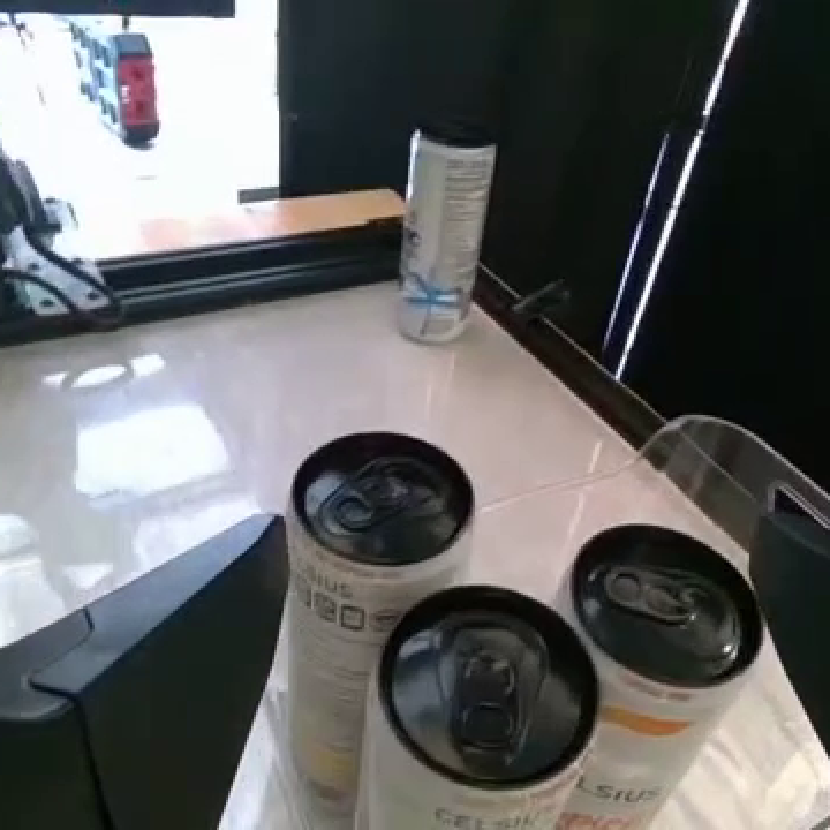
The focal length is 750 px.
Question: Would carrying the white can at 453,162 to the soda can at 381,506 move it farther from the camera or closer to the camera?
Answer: closer

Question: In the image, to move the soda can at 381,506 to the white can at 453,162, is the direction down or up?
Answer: up

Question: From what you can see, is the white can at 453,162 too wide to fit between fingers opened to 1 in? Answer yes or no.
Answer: yes

